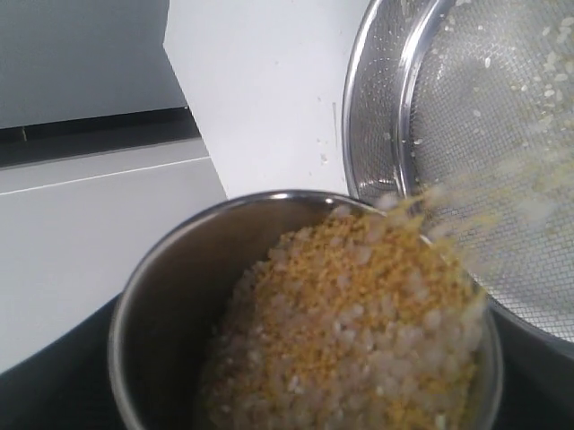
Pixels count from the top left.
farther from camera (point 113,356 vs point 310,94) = point 310,94
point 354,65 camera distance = 23.9 cm
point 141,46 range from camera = 83.2 cm
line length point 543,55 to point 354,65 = 8.8 cm
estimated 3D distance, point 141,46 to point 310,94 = 57.7 cm
